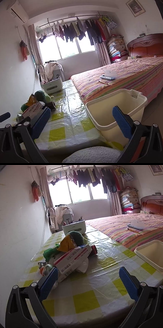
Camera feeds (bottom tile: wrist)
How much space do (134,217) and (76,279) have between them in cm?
143.5

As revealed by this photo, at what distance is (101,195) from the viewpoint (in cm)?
253.4

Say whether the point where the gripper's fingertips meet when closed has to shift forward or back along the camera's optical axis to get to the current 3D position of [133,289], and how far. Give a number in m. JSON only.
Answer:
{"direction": "back", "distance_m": 0.071}

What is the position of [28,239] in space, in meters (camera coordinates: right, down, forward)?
(-0.631, -0.082, 0.768)

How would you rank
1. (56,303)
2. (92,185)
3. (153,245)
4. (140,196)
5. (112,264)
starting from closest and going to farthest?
1. (56,303)
2. (112,264)
3. (153,245)
4. (140,196)
5. (92,185)

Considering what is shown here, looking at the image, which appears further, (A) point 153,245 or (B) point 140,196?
(B) point 140,196

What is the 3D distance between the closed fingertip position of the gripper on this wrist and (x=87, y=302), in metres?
0.097

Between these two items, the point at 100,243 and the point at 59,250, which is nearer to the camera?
the point at 59,250

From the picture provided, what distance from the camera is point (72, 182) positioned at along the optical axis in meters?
2.017

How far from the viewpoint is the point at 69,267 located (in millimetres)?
232

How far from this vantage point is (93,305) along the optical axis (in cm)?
13.5

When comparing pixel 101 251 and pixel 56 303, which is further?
pixel 101 251

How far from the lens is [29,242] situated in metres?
0.764

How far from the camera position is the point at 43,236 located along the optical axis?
121.9 centimetres

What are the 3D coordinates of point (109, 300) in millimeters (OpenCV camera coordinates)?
(60, 124, 135)

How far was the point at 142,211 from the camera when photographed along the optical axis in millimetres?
1603

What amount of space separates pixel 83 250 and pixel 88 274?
7.9cm

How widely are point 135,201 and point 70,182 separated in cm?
246.0

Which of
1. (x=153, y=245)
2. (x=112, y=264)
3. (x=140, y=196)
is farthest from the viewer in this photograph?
(x=140, y=196)

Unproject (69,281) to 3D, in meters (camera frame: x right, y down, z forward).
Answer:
(-0.039, 0.110, 0.228)

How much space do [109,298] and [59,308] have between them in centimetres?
12.6

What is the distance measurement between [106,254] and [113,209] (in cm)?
293.7

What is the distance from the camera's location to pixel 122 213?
245.4 cm

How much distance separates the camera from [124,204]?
2.263 meters

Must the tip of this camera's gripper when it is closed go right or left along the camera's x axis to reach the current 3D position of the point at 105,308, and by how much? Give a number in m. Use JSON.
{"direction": "right", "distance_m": 0.038}

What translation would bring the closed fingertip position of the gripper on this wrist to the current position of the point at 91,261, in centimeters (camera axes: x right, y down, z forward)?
(2.6, 2.4, 16.6)

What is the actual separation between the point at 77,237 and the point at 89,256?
9.9 cm
